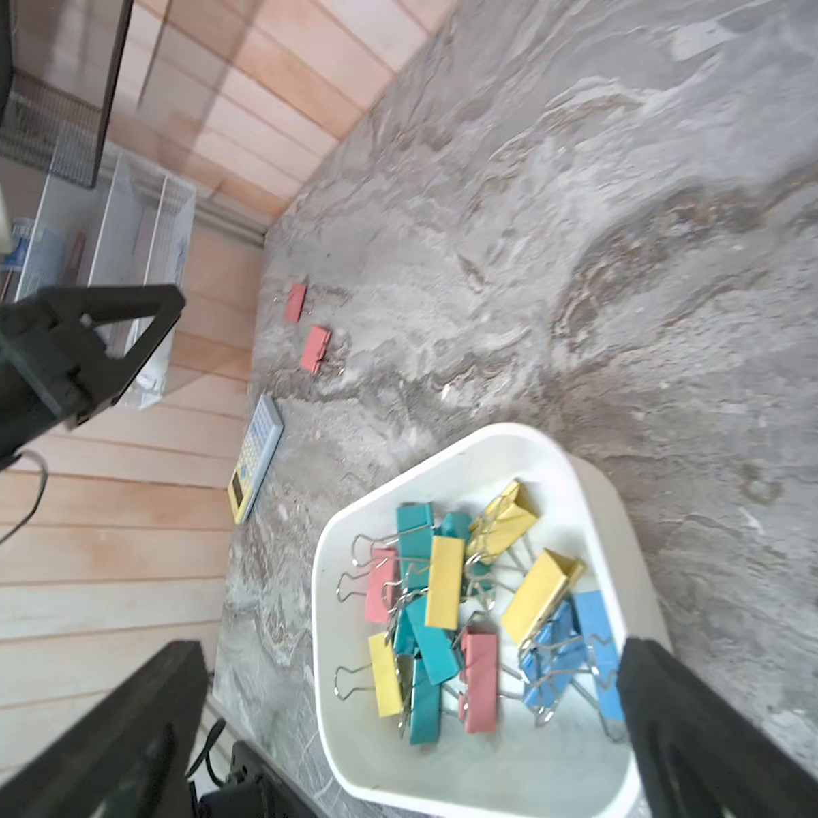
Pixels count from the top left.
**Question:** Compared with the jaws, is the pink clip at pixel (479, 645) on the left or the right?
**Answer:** right

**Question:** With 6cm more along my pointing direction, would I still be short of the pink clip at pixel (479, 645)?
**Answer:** yes

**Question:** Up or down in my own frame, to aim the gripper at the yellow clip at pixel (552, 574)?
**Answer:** down

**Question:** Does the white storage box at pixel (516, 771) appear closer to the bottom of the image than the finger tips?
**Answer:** yes

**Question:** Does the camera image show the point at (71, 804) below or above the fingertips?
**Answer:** below

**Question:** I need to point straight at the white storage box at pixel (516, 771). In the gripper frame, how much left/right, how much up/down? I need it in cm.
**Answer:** right: 5.8cm, then down: 21.1cm

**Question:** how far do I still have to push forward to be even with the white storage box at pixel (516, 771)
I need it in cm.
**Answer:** 8.7cm

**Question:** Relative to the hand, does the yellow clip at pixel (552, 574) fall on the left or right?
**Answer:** right

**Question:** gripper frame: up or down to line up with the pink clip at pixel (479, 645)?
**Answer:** down

